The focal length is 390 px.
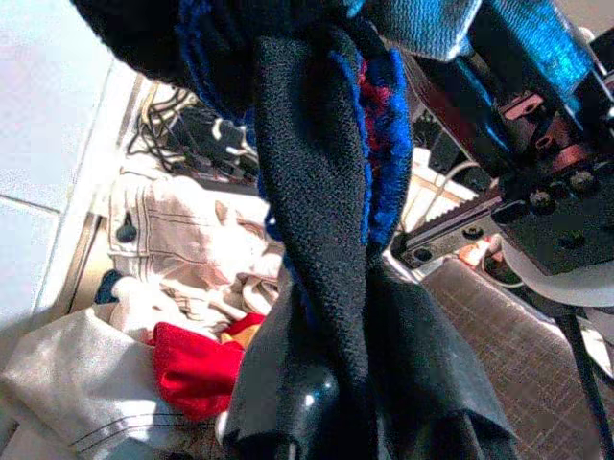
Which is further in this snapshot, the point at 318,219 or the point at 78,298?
the point at 78,298

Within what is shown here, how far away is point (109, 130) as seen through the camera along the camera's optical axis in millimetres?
281

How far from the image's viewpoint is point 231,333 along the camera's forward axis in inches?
13.91

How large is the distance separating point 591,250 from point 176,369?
0.213 metres

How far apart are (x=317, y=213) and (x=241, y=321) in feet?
1.048

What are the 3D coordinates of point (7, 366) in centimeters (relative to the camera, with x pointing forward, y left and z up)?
(24.1, 18.9, -8.3)

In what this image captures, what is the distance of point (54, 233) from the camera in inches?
11.04

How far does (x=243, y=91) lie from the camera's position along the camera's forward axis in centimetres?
6.9

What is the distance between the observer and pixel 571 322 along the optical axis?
0.151m

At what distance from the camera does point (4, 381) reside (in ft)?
0.769

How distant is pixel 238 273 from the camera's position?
37.4 centimetres

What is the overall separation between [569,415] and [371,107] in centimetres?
53.2

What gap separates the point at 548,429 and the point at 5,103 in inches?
23.93

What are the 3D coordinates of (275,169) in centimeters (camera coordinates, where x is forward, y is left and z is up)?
(6.1, 0.5, 1.0)

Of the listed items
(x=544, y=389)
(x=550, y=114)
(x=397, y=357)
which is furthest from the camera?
(x=544, y=389)

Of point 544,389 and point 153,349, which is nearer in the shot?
point 153,349

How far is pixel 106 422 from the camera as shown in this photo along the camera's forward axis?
216 mm

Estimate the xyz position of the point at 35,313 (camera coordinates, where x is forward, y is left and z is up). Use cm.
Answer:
(29.8, 21.2, -6.2)

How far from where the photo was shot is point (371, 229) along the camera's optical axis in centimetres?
7.5

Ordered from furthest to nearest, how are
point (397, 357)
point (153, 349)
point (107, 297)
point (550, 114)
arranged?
1. point (107, 297)
2. point (153, 349)
3. point (550, 114)
4. point (397, 357)

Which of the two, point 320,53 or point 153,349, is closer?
point 320,53

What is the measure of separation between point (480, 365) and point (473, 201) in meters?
0.077

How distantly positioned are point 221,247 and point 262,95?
0.294 m
